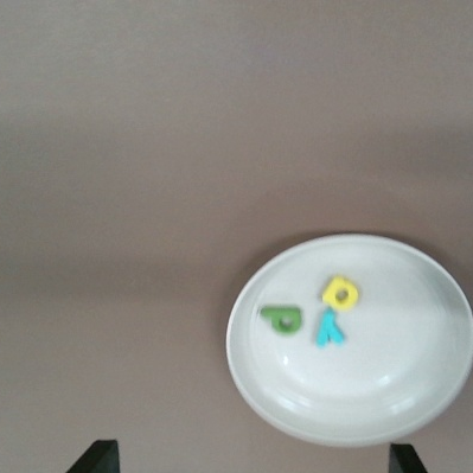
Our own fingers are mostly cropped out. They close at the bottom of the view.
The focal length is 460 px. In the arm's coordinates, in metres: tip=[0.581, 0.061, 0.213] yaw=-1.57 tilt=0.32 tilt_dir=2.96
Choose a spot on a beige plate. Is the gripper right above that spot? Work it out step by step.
Beige plate: at (404, 357)
Going straight down, the gripper lands at: (285, 257)
Gap right in the image ≈ 0.100 m
Gap up in the image ≈ -0.097 m
Image right, in the arm's axes = (cos(yaw), sin(yaw)) = (cos(-1.57), sin(-1.57)) = (0.001, -1.000)
Image up, in the arm's axes = (-sin(yaw), cos(yaw)) = (1.000, 0.001)
Move = gap right * image right + gap up * image up = 0.100 * (0.001, -1.000) + (-0.097) * (1.000, 0.001) = (-0.097, -0.100) m
New position = tip + move = (0.581, 0.061) + (-0.097, -0.100) = (0.484, -0.039) m
Length of the move = sqrt((-0.097)^2 + (-0.100)^2) = 0.139 m
Lined up (within 0.02 m)? 0.139 >= 0.02, so no
